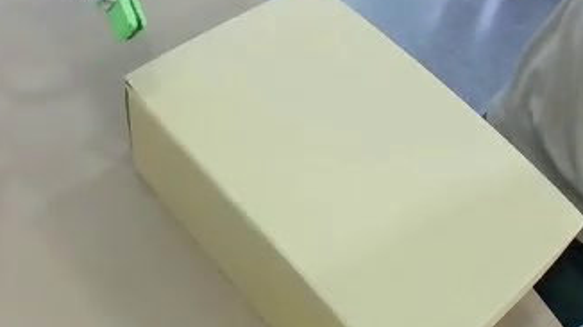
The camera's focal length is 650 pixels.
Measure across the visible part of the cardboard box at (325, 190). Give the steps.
Real size ≈ 24.7 cm
Endpoints: (228, 274), (445, 88)
Apparent size = sqrt((445 - 228)^2 + (274 - 88)^2) = 286 px
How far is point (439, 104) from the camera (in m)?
0.518
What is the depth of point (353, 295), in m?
0.430
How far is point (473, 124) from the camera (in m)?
0.508
